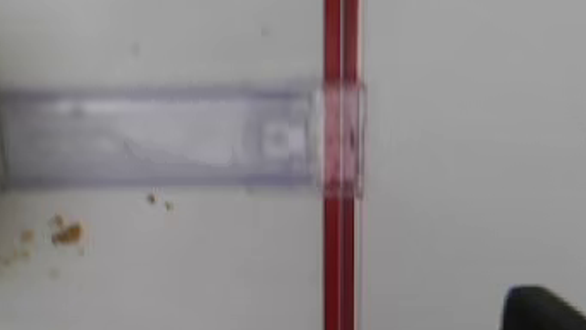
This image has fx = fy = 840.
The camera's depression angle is 69 degrees.
